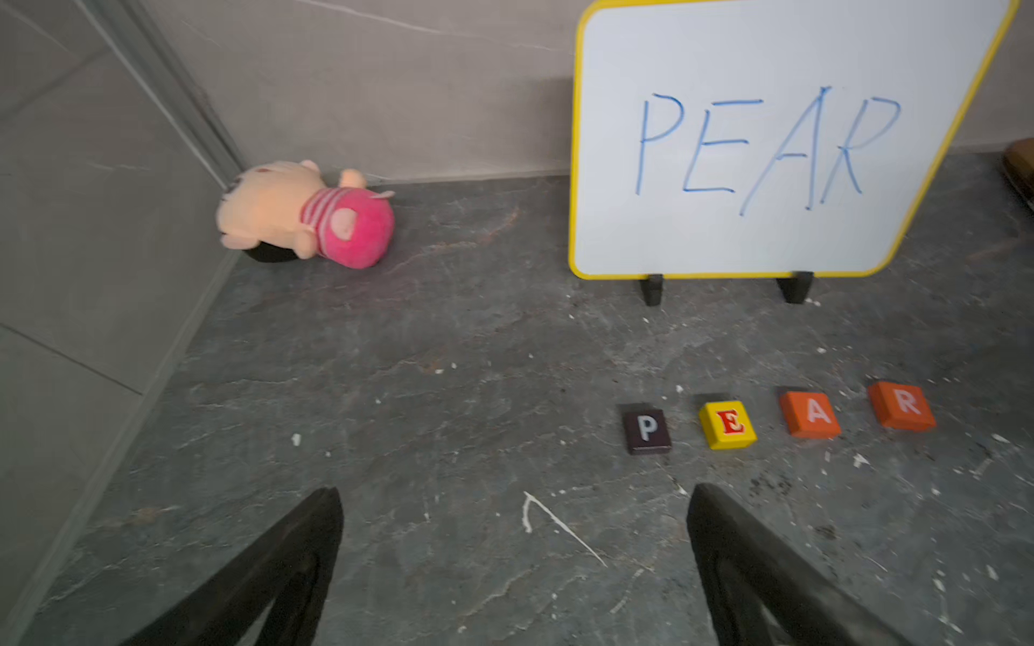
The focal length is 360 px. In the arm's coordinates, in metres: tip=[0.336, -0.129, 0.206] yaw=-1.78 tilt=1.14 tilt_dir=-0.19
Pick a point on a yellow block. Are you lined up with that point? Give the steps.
Yellow block: at (723, 415)
Going straight down, the gripper lands at: (530, 575)
Offset right in the image ≈ 0.153 m
Offset up in the image ≈ 0.093 m
Image right, in the arm's axes = (cos(yaw), sin(yaw)) = (cos(-1.78), sin(-1.78)) = (-0.208, -0.978)
Image up, in the arm's axes = (-sin(yaw), cos(yaw)) = (0.978, -0.208)
Move = offset right × image right + offset up × image up = 0.153 × (-0.208, -0.978) + 0.093 × (0.978, -0.208) = (0.059, -0.169) m
Target = tip + move = (0.336, -0.129) + (0.059, -0.169) = (0.395, -0.298) m
Length of the move = √(0.059² + (-0.169)²) = 0.179 m
Lined up (within 0.02 m)? 0.179 ≥ 0.02, so no
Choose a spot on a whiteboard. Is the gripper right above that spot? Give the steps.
Whiteboard: at (766, 119)
Going straight down, the gripper lands at: (530, 575)
Offset right in the image ≈ 0.200 m
Offset up in the image ≈ 0.270 m
Image right, in the arm's axes = (cos(yaw), sin(yaw)) = (cos(-1.78), sin(-1.78)) = (-0.208, -0.978)
Image up, in the arm's axes = (-sin(yaw), cos(yaw)) = (0.978, -0.208)
Move = offset right × image right + offset up × image up = 0.200 × (-0.208, -0.978) + 0.270 × (0.978, -0.208) = (0.222, -0.252) m
Target = tip + move = (0.336, -0.129) + (0.222, -0.252) = (0.558, -0.381) m
Length of the move = √(0.222² + (-0.252)²) = 0.336 m
Lined up (within 0.02 m)? 0.336 ≥ 0.02, so no
